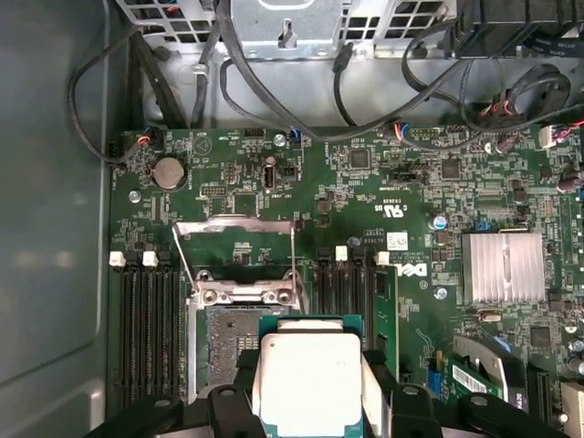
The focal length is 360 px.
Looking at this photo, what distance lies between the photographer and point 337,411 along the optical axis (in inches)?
6.06

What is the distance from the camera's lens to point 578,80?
244 mm

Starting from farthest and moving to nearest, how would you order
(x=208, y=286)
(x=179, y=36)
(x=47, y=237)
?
1. (x=179, y=36)
2. (x=208, y=286)
3. (x=47, y=237)

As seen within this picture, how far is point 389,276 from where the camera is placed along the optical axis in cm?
20.1

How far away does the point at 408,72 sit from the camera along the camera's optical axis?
223mm

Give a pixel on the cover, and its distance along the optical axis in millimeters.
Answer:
[233, 222], 232 millimeters

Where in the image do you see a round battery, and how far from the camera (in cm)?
(169, 172), 23.0 cm

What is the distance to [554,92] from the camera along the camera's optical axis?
22.5 cm

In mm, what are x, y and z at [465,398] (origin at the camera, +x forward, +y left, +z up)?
(106, -52, -52)

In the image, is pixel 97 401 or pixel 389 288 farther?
pixel 97 401

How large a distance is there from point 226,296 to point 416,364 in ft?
0.412

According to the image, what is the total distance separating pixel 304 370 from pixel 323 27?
0.147 meters

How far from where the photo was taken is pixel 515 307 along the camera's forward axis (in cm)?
22.5

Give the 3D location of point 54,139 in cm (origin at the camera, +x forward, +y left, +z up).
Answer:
(18.6, 12.2, 4.3)

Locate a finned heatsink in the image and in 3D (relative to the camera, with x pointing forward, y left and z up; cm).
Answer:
(502, 265), at (21.6, -12.8, -2.5)

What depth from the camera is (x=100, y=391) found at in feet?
0.738

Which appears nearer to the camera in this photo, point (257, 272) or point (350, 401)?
point (350, 401)

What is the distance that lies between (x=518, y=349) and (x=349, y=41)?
0.747 feet

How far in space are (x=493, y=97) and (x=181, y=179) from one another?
8.20 inches

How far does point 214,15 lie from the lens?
0.218m
